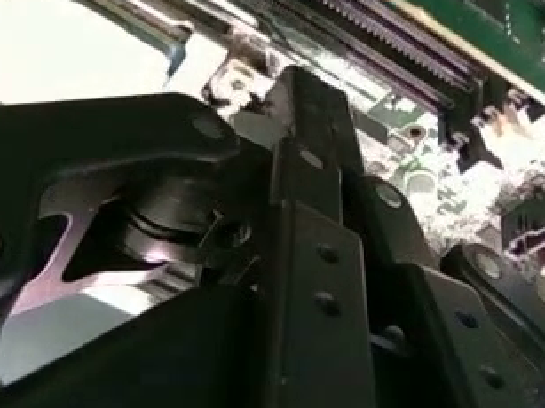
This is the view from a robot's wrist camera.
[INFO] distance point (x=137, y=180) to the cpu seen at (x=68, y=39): 7.0 cm.
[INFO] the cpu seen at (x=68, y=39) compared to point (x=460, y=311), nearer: Point (x=460, y=311).
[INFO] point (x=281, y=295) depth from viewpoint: 8.0 cm.
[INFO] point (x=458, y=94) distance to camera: 15.8 cm.
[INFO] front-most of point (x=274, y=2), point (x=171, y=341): Point (x=171, y=341).
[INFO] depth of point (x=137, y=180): 10.2 cm.
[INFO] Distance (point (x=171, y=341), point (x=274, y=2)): 9.2 cm.
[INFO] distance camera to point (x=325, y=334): 7.8 cm.
